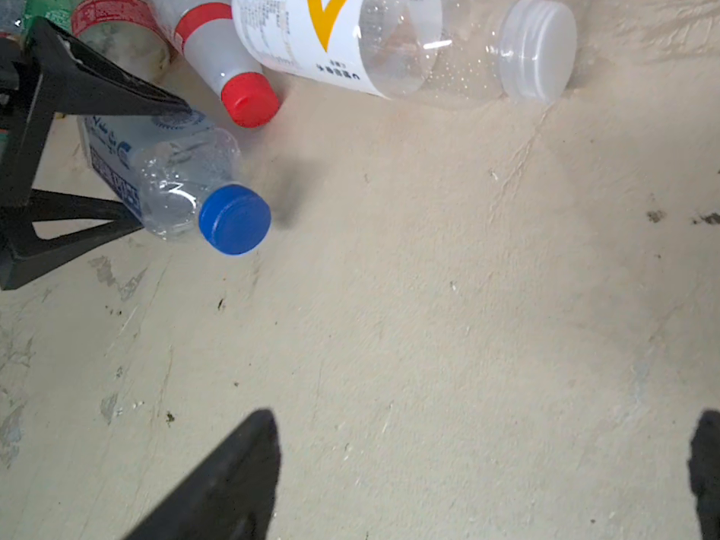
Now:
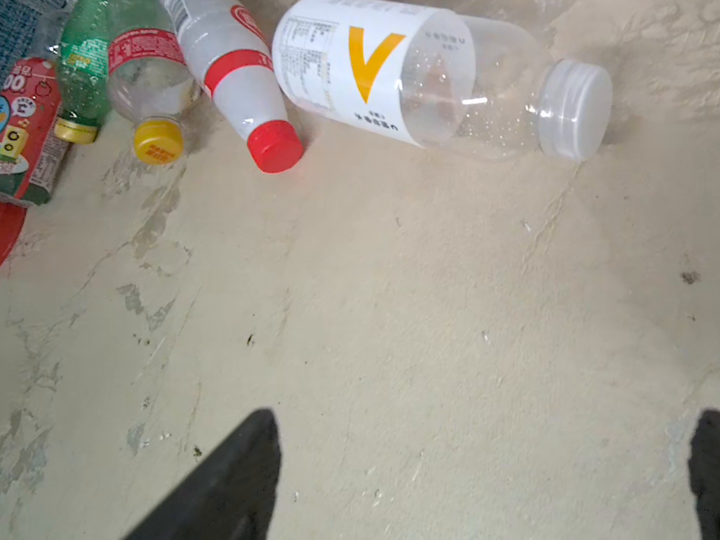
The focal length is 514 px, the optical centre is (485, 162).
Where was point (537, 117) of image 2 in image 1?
[498, 57]
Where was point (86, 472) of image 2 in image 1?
[60, 444]
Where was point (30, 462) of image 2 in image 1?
[5, 437]
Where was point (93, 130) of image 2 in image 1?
hidden
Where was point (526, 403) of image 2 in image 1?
[494, 349]
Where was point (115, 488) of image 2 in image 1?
[90, 458]
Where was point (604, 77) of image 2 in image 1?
[566, 14]
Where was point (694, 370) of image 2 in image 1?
[659, 307]
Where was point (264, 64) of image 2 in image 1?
[230, 17]
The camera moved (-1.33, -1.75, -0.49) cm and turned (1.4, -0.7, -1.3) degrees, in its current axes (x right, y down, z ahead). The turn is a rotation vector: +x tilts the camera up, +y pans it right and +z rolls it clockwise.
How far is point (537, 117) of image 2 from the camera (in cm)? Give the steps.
Same point in image 1: (498, 57)
Lens distortion: small, but non-square pixels can throw off triangulation
Depth ≈ 22.3 cm
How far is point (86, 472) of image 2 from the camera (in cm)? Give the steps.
Same point in image 1: (60, 444)
Lens distortion: small, but non-square pixels can throw off triangulation
Depth ≈ 34.3 cm
